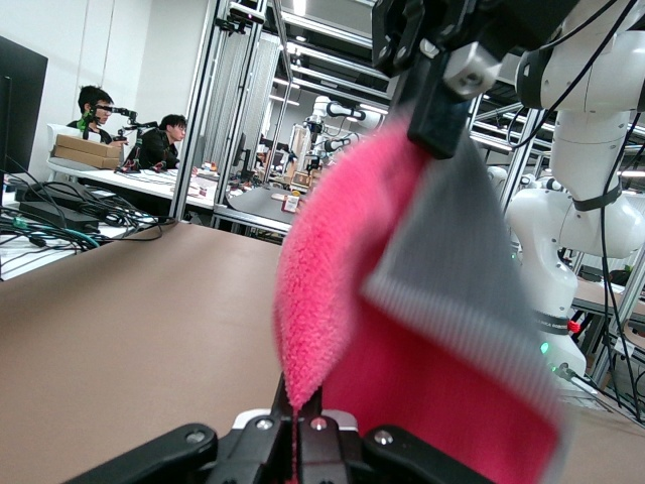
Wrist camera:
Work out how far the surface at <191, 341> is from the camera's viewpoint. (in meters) I'd say 0.621 m.
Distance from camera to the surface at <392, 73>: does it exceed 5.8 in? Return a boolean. true
